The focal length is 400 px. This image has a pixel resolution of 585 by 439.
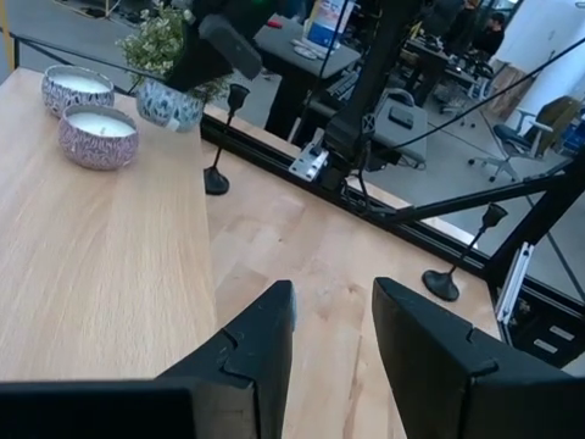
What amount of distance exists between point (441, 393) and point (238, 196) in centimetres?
61.1

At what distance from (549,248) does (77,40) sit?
436.5cm

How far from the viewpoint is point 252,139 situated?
0.83m

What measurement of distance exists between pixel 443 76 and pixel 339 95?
2.93m

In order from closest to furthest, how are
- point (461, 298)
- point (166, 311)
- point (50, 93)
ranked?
point (166, 311)
point (50, 93)
point (461, 298)

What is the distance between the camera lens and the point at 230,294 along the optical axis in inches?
19.02

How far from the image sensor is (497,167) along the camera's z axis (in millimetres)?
4240

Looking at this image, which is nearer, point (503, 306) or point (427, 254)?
point (503, 306)

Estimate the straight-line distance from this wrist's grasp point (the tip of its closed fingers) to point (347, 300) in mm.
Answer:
461

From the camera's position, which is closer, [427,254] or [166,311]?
[166,311]

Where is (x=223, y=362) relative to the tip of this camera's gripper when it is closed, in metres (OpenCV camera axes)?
(-0.021, 0.003, -0.047)

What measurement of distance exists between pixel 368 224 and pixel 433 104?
363.5 centimetres

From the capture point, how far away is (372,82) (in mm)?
641

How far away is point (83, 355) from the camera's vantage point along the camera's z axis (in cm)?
20.3

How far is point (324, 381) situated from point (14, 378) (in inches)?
12.45

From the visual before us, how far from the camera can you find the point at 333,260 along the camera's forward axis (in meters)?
0.62

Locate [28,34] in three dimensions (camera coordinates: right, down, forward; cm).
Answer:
(-193.0, -135.2, 287.5)

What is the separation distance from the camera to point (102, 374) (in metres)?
0.20

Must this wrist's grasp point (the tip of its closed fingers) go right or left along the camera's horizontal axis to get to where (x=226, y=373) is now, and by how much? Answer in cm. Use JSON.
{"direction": "left", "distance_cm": 2.0}

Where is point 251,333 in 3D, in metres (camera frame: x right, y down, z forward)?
(-0.008, 0.021, 0.073)

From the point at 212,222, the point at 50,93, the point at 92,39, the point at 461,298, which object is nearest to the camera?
the point at 50,93

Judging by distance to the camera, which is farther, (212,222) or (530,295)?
(530,295)

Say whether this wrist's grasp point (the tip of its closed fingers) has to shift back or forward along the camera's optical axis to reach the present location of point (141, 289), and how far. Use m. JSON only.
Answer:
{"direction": "forward", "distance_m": 0.143}

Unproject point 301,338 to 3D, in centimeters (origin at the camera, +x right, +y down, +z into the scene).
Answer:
(1.1, 14.2, 46.9)

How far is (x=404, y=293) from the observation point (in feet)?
0.30

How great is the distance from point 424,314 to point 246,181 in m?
0.65

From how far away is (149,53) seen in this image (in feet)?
2.00
